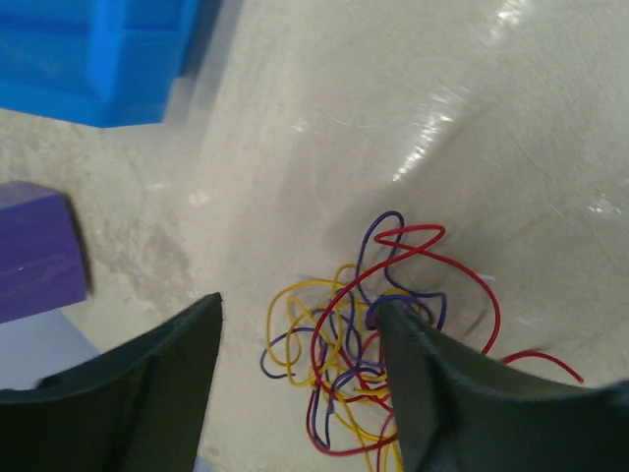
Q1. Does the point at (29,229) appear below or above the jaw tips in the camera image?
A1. above

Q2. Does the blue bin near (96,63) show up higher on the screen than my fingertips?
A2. yes

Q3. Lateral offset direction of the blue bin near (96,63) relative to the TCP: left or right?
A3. left

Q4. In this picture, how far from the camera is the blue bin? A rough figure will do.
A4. 6 inches

